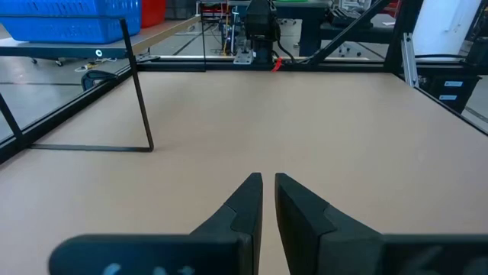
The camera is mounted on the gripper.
Relative to the TCP, is the blue basket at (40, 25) off to the right? (Y/N)
N
Tool tip moves 16 in along its heading. Still short of the blue basket afterwards? (Y/N)
N
How much do I need to move up or down, in my own frame, to center the gripper on the blue basket (inches)? Leave out the unit. Use signs: + is up.
3.5
